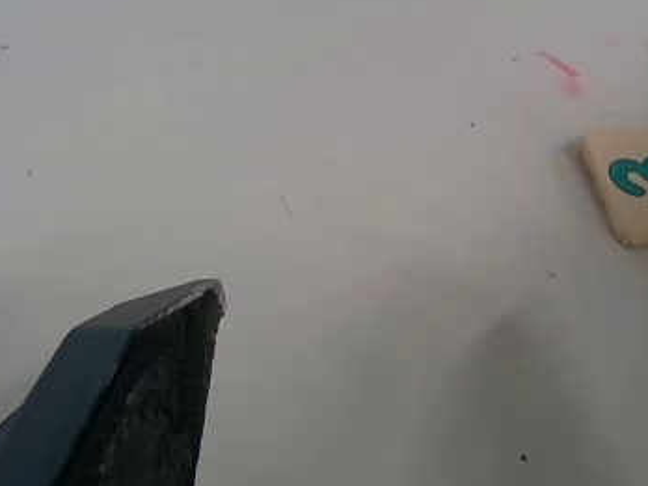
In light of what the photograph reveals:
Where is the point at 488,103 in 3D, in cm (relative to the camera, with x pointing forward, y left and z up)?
(19.0, -4.4, 3.7)

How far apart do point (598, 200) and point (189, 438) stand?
117 mm

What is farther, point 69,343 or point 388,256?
point 388,256

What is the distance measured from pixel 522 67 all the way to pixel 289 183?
0.081 meters

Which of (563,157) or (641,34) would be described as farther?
(641,34)

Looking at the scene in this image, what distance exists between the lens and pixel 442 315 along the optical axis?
0.143 m

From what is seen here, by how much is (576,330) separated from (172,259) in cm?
8.1

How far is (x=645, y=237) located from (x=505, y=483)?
0.226 ft

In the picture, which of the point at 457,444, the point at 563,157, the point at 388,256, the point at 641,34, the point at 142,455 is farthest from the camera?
the point at 641,34

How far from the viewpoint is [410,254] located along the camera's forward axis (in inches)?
6.07

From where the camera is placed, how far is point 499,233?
0.523 ft

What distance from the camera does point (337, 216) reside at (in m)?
0.160

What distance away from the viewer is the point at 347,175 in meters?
0.169

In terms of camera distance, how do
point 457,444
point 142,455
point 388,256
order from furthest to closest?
point 388,256, point 457,444, point 142,455

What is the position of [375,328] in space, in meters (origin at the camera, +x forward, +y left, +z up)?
(0.141, -0.010, -0.016)

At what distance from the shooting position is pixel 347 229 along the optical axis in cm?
15.8

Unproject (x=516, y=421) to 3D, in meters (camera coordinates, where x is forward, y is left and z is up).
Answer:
(0.129, -0.034, -0.032)

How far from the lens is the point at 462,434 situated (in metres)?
0.127

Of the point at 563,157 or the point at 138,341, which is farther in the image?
the point at 563,157

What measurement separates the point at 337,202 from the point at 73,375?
99 millimetres

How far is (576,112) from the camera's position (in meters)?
0.190

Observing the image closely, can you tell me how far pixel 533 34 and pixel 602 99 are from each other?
33 millimetres

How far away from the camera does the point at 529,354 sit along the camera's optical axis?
0.453ft
